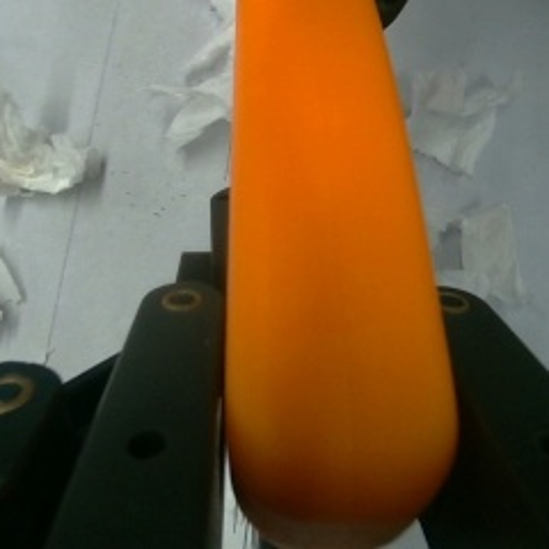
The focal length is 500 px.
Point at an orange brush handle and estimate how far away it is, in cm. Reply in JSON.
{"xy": [339, 380], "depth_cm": 6.3}
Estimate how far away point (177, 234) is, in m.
0.185
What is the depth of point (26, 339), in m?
0.182
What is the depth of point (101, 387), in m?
0.077
